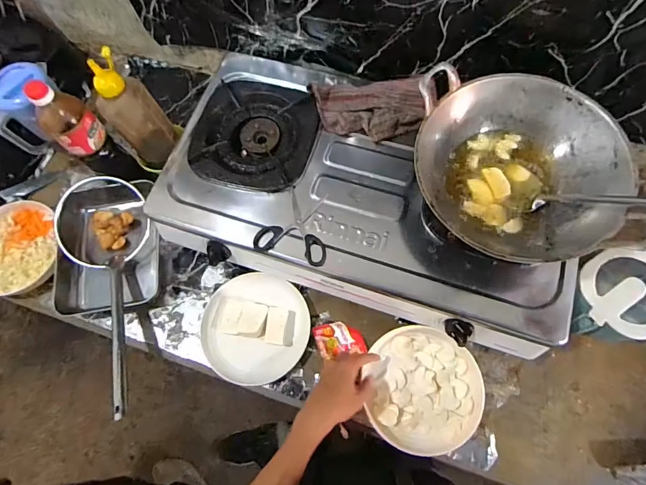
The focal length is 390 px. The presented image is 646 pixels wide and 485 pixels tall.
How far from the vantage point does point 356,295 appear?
2.192 feet

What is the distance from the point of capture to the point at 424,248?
61.3cm

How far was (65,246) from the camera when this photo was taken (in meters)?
0.73

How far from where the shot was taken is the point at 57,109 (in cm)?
61.0

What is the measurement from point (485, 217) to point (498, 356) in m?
0.25

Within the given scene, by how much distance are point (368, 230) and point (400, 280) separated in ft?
0.68

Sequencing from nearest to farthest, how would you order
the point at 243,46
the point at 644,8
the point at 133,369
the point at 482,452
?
the point at 644,8 → the point at 482,452 → the point at 243,46 → the point at 133,369

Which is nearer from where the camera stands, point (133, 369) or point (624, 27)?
point (624, 27)

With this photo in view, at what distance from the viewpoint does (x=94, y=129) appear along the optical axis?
2.158 feet

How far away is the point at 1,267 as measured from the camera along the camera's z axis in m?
0.74

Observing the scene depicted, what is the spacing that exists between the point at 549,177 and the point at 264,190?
0.45m

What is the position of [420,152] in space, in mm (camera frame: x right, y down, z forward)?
(140, -130, 560)

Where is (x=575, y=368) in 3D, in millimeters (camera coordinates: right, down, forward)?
(414, 206, 641)

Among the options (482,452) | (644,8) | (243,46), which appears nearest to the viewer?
(644,8)

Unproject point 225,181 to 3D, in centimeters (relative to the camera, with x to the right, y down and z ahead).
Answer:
(-16.6, -10.5, 67.0)

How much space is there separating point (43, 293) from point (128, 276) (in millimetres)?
173

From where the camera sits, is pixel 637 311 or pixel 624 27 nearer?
pixel 624 27

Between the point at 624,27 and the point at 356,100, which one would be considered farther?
the point at 356,100

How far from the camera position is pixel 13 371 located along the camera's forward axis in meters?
1.39

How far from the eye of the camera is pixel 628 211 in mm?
507

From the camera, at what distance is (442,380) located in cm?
64.1

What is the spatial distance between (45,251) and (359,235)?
23.35 inches

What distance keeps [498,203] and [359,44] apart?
1.224 ft
